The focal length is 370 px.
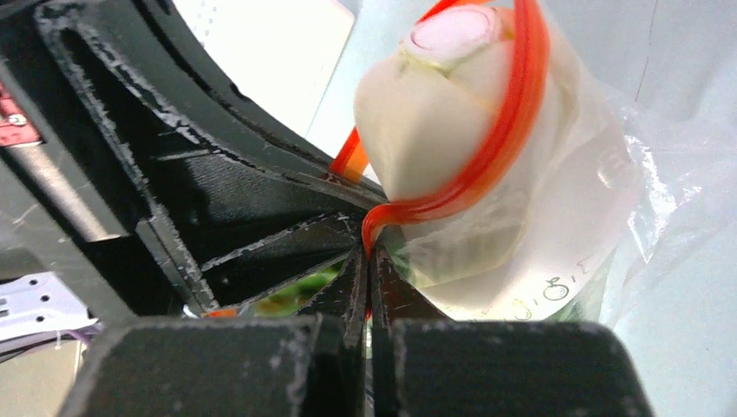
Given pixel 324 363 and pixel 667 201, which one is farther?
pixel 667 201

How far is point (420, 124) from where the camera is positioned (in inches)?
4.25

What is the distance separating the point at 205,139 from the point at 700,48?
1.016 feet

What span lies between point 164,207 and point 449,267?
9.6cm

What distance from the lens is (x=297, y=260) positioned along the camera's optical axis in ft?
0.46

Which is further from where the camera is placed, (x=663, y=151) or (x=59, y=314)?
(x=59, y=314)

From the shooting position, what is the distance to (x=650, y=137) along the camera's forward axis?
258 millimetres

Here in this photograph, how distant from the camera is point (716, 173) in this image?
0.24m

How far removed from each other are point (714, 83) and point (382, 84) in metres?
0.26

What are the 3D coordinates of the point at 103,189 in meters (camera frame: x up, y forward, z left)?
(0.005, 0.087, 0.063)

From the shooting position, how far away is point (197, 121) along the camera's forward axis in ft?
0.31

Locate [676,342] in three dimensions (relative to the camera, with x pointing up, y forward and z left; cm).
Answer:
(-9.2, 25.6, -21.1)

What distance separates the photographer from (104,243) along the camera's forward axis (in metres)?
0.10

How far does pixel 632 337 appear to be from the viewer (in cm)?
26.9

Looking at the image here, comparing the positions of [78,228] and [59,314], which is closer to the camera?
[78,228]

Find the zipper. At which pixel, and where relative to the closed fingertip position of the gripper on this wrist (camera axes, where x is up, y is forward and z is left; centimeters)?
(513, 112), offset (4.5, -4.5, -4.0)

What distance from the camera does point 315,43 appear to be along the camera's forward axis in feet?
1.31

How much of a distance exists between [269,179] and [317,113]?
308mm
